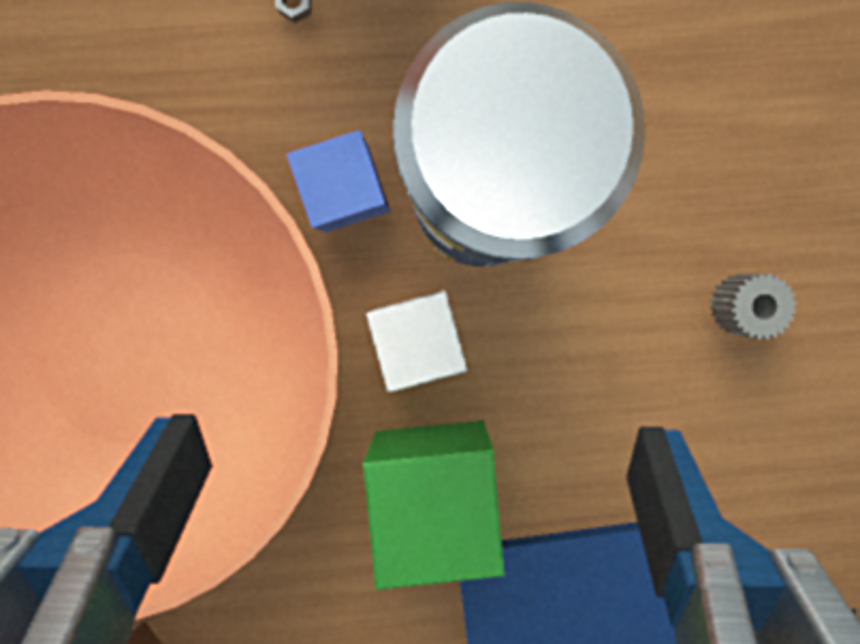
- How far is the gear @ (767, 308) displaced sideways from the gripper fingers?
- 13.4 cm right.
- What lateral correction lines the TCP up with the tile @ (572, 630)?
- 5.6 cm right.
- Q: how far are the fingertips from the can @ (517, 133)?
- Roughly 7.2 cm.
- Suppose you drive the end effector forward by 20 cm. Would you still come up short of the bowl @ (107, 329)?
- Nope.
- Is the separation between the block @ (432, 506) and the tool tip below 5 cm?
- Nope.
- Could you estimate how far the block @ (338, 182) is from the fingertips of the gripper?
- Roughly 12.3 cm.
